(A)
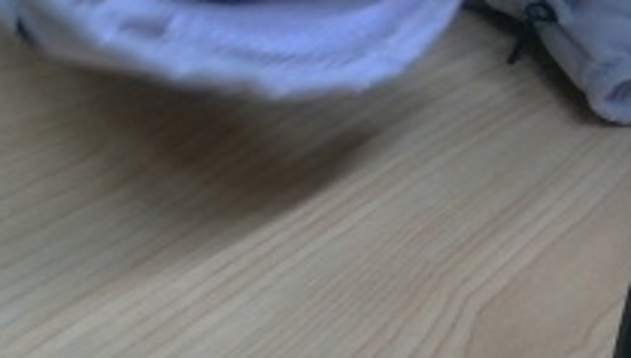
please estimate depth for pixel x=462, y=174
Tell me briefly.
In this image, the depth of pixel x=462, y=174 is roughly 209 millimeters.
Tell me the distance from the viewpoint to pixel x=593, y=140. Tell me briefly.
The distance between the lens and pixel x=593, y=140 is 228 millimeters.
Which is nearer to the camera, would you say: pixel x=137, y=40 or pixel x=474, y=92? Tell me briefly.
Between pixel x=474, y=92 and pixel x=137, y=40, the nearer to the camera turns out to be pixel x=137, y=40.
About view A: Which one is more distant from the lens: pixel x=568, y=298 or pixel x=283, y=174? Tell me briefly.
Depth comparison of pixel x=568, y=298 and pixel x=283, y=174: the farther is pixel x=283, y=174.
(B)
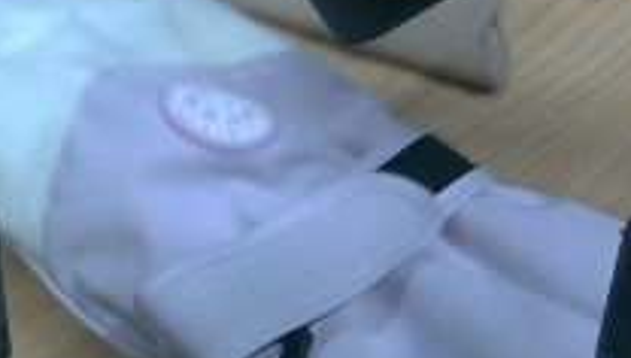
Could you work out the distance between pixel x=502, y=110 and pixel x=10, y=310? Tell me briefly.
Measured in 3D, the distance from pixel x=502, y=110 to pixel x=10, y=310 is 209 millimeters.
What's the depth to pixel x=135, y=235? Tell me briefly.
The estimated depth of pixel x=135, y=235 from the camera is 143 millimeters.
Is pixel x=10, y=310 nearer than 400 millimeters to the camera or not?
yep
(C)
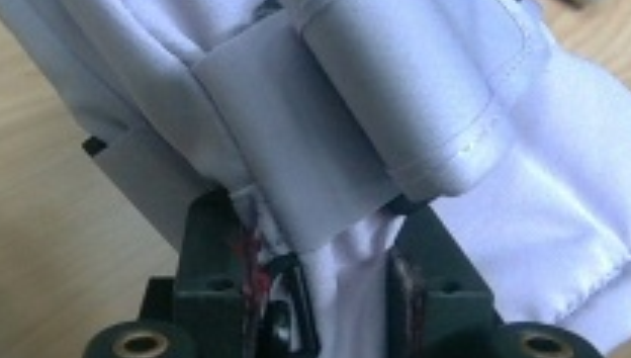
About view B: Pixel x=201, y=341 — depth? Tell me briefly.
Along the camera's viewing axis, pixel x=201, y=341 is 119 millimeters out.
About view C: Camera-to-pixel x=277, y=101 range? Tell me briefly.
The z-distance from the camera to pixel x=277, y=101 is 85 millimeters.
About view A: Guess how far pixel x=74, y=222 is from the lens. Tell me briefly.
Relative to the camera, pixel x=74, y=222 sits at a depth of 179 millimeters.
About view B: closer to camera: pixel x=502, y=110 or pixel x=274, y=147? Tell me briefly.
Between pixel x=502, y=110 and pixel x=274, y=147, the one more in the foreground is pixel x=274, y=147.
